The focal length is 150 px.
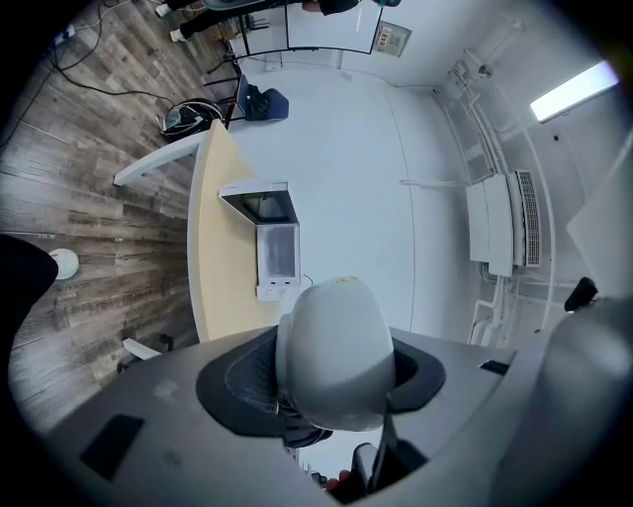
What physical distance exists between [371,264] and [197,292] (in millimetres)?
1324

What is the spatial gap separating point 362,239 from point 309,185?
2.297 feet

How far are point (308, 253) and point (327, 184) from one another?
66.9 cm

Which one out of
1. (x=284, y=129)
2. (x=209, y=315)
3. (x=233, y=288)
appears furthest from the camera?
(x=284, y=129)

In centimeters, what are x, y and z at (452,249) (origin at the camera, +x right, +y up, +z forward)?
(159.2, 3.7, 142.2)

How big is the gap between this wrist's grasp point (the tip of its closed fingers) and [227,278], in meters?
0.524

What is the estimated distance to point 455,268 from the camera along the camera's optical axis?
143.5cm

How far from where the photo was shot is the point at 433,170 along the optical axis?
1.364m

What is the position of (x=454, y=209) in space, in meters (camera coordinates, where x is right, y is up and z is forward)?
(1.648, 0.518, 1.401)

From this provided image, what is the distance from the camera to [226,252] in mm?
496

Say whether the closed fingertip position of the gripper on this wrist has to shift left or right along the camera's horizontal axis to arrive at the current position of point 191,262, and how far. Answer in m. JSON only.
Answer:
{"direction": "left", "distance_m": 0.375}

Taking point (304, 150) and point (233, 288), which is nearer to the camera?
point (233, 288)

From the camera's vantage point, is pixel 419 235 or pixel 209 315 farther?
pixel 419 235

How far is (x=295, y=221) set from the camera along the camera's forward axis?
735 mm

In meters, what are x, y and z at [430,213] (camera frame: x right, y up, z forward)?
(1.232, 0.425, 1.385)

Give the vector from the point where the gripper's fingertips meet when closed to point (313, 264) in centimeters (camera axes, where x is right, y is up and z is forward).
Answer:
(-5.5, -6.2, 122.8)

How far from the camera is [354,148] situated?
4.301 feet

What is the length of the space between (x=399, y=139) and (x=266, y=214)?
1745 mm

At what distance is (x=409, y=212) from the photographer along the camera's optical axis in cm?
136.9

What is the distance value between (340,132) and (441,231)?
1543mm

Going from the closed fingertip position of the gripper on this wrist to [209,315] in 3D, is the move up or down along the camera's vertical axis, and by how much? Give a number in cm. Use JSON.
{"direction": "down", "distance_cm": 14.2}

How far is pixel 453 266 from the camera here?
56.38 inches

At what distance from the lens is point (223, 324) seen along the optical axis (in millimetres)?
445

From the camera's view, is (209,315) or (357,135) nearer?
(209,315)

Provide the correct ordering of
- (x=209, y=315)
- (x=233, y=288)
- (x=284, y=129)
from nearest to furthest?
(x=209, y=315) → (x=233, y=288) → (x=284, y=129)

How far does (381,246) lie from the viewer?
1.366 m

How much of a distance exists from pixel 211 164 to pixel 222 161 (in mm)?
67
